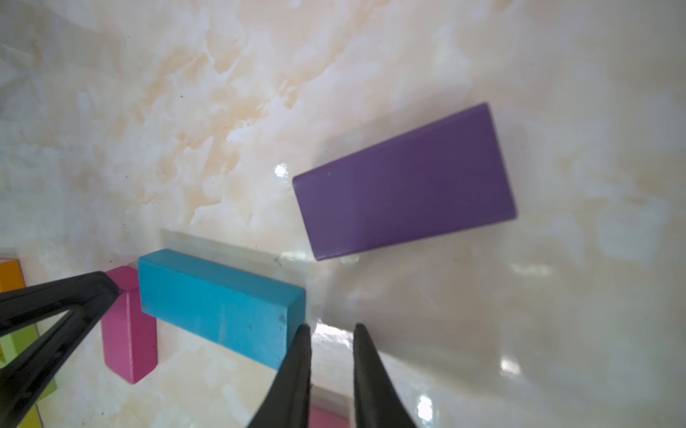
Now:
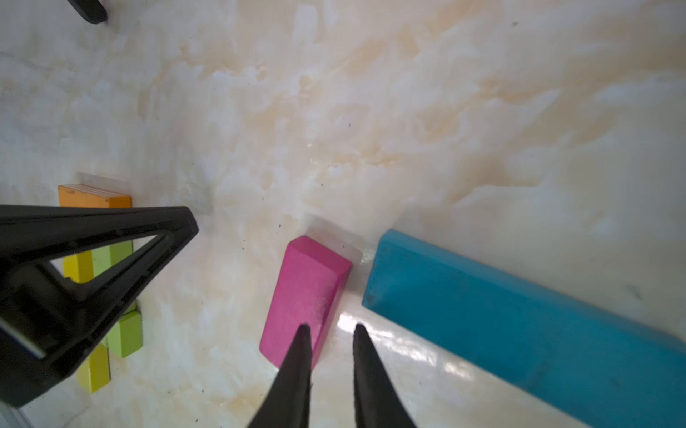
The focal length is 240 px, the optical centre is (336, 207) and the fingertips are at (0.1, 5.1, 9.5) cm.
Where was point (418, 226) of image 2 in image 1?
[177, 242]
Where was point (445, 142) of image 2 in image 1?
[173, 181]
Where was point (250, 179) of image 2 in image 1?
[85, 229]
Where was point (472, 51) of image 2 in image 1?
[168, 116]
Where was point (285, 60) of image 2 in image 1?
[81, 133]
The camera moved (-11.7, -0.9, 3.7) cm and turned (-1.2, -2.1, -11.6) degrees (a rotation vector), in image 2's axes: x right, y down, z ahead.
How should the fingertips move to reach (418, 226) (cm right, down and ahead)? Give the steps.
In image 1: (177, 242)
Lens distortion: small
Corrected for the turn = (177, 242) rotated by (1.2, 2.1, 11.6) degrees = (186, 205)
Parallax in x = 186 − 418 = -232 px
Pixels from centre = 186 − 336 = -150 px
Depth = (focal length × move right − pixels from centre × move ahead) ÷ parallax = (240 × (-11.7) − (-150) × 3.7) ÷ (-232) = (-2808 − (-555)) ÷ (-232) = -2253 ÷ (-232) = 9.7 cm
Right of the camera = (x − centre x) × depth ÷ focal length = (418 − 336) × 9.7 ÷ 240 = 3.3 cm
Down from the camera = (y − centre y) × depth ÷ focal length = (226 − 207) × 9.7 ÷ 240 = 0.8 cm
From the fingertips = (right, down, depth) − fingertips = (3.3, 0.8, 9.7) − (0.1, 5.1, 9.5) = (3.2, -4.3, 0.2) cm
Is that point where the fingertips would close? no
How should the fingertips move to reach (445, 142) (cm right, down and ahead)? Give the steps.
In image 1: (173, 181)
Lens distortion: small
Corrected for the turn = (173, 181) rotated by (1.2, 2.1, 11.6) degrees = (194, 146)
Parallax in x = 194 − 445 = -251 px
Pixels from centre = 194 − 336 = -142 px
Depth = (focal length × move right − pixels from centre × move ahead) ÷ parallax = (240 × (-11.7) − (-142) × 3.7) ÷ (-251) = (-2808 − (-525.4)) ÷ (-251) = -2282.6 ÷ (-251) = 9.1 cm
Right of the camera ≈ 4.1 cm
Down from the camera ≈ -2.3 cm
From the fingertips = (right, down, depth) − fingertips = (4.1, -2.3, 9.1) − (0.1, 5.1, 9.5) = (4.0, -7.4, -0.4) cm
Is that point where the fingertips would close? no
